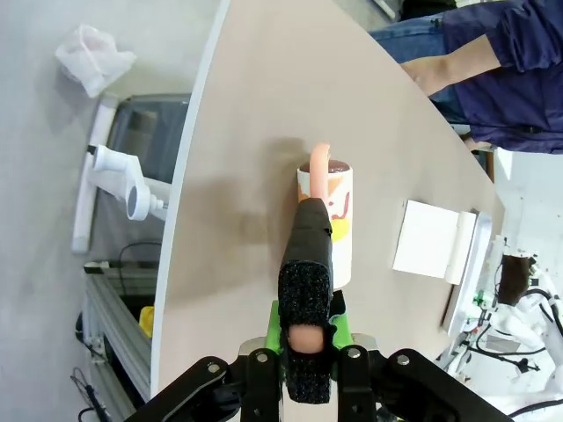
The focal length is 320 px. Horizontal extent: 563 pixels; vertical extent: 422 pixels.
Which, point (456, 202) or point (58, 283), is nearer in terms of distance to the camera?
point (456, 202)

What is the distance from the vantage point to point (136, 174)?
0.34 m

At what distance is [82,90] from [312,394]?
38.25 inches

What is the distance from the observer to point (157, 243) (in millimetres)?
1001

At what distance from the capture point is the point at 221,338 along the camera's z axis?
0.791 ft

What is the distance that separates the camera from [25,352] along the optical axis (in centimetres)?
71.0

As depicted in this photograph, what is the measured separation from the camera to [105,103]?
2.634 ft

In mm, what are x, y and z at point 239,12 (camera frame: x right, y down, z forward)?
(-30, -144, 194)

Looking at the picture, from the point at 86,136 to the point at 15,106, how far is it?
0.25m

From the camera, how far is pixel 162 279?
0.20 m

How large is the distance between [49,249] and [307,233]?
0.94 meters

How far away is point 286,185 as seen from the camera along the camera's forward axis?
25.8 centimetres

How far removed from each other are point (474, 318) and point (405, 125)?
205.0 centimetres

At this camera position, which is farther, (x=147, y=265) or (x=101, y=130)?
(x=147, y=265)

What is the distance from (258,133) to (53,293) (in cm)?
93.5

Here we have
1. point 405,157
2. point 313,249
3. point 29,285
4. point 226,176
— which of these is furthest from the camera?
point 29,285

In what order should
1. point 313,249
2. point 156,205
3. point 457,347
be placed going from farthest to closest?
point 457,347 > point 156,205 > point 313,249

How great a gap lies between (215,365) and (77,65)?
2.788 ft

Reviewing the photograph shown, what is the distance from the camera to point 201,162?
0.20 m

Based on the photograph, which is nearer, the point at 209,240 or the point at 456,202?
the point at 209,240

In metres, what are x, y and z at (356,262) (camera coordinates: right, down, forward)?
(0.087, 0.054, 0.360)

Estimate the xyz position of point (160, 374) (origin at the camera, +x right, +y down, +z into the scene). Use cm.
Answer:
(-9.0, 11.8, 20.5)

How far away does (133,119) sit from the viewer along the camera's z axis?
859 mm
